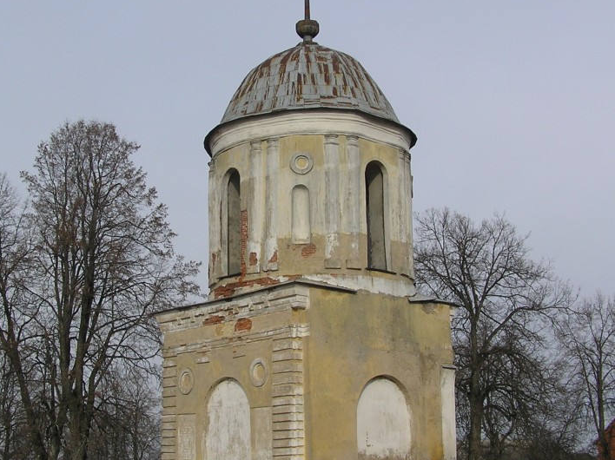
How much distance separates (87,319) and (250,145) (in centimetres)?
1040

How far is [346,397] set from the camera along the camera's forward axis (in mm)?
17438

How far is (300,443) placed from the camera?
16678 mm

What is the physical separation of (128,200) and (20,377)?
6.08 m

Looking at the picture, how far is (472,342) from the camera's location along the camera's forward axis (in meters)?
31.1

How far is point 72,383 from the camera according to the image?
2642 centimetres

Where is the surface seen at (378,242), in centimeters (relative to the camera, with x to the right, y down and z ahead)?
(152, 27, 1964)

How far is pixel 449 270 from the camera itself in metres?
32.5

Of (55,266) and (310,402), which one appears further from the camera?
(55,266)

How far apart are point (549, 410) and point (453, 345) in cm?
379

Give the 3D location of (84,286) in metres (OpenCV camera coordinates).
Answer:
(-6.52, 1.67, 26.79)

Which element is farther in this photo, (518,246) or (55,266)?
(518,246)

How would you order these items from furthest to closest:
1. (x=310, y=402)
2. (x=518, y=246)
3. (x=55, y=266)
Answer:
(x=518, y=246) → (x=55, y=266) → (x=310, y=402)

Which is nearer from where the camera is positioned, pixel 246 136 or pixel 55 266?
pixel 246 136

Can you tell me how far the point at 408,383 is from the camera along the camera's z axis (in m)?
18.5

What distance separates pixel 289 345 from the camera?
56.2 feet

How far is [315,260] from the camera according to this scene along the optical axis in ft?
60.8

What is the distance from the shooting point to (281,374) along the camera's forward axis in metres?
17.1

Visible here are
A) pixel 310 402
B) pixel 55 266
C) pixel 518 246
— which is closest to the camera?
pixel 310 402

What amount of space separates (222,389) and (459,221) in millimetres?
16297

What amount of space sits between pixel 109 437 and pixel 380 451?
37.7ft

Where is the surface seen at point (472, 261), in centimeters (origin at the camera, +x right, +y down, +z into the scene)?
(584, 112, 3233)

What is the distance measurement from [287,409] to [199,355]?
3.09 meters
